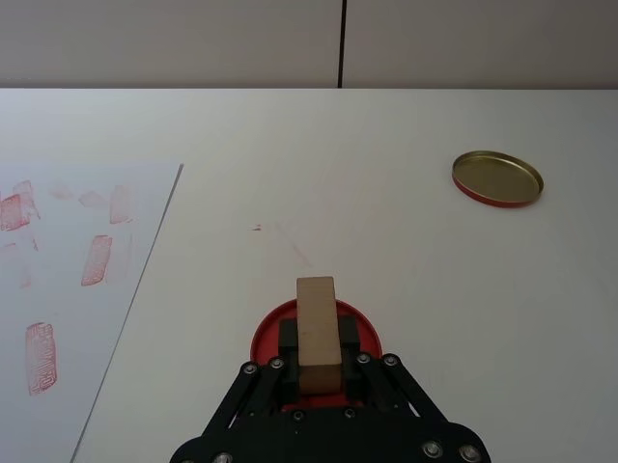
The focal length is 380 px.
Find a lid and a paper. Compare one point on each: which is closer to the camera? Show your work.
Lid: pixel (496, 177), depth: about 28.6 cm
Paper: pixel (87, 366), depth: about 19.4 cm
Comparison: 19.4 < 28.6
Closer to the camera: paper
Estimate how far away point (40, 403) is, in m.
0.181
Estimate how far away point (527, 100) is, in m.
0.362
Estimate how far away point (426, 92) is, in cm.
37.0
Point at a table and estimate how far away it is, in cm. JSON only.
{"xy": [386, 240], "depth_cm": 25.1}
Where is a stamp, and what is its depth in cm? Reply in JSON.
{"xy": [317, 329], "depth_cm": 16.1}
